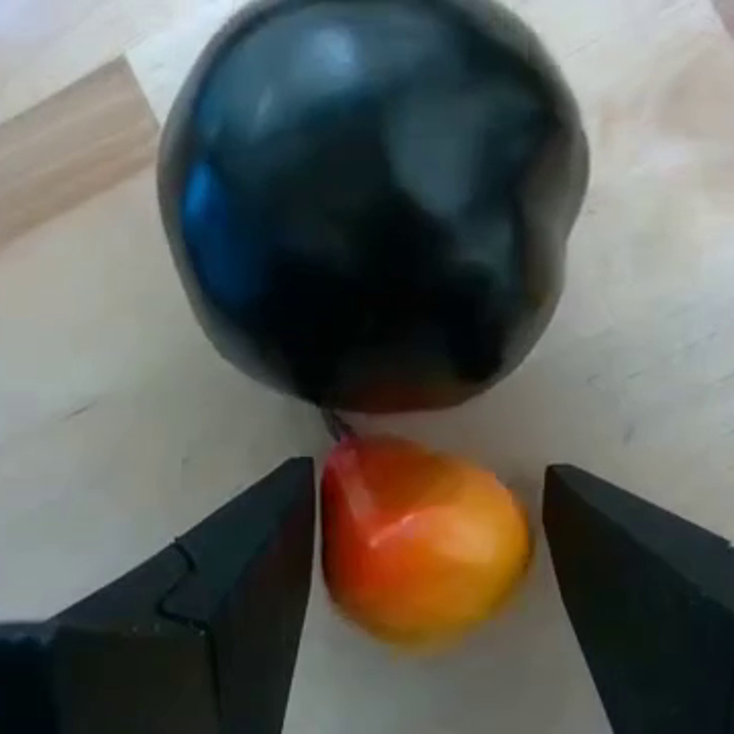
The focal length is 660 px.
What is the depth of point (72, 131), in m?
0.12
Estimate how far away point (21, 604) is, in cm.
12.3
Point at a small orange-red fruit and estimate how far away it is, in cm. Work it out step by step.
Location: (345, 541)
Opposite edges: (323, 540), (529, 540)
Apparent span = 529 - 323 = 206 px
Actual span ≈ 3.1 cm
Depth = focal length * actual span / apparent span = 660 * 3.1 / 206 = 9.9 cm
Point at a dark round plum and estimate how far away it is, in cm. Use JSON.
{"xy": [370, 192], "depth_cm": 6.9}
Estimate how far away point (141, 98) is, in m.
0.12
